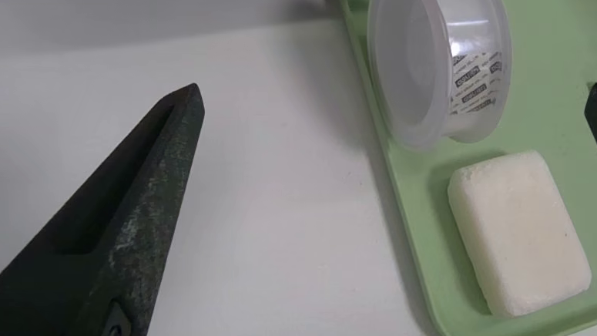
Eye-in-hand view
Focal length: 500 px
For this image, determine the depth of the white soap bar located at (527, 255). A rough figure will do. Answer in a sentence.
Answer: Looking through the camera, the white soap bar located at (527, 255) is about 11 inches away.
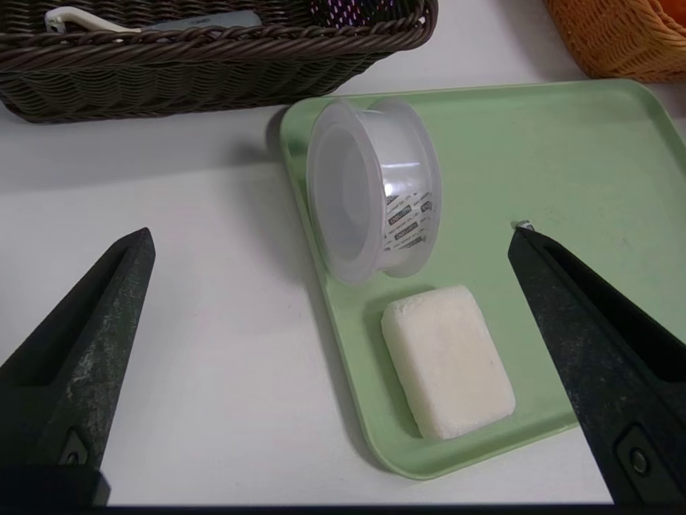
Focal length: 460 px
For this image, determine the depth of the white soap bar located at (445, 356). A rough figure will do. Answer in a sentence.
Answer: Looking through the camera, the white soap bar located at (445, 356) is about 11 inches away.
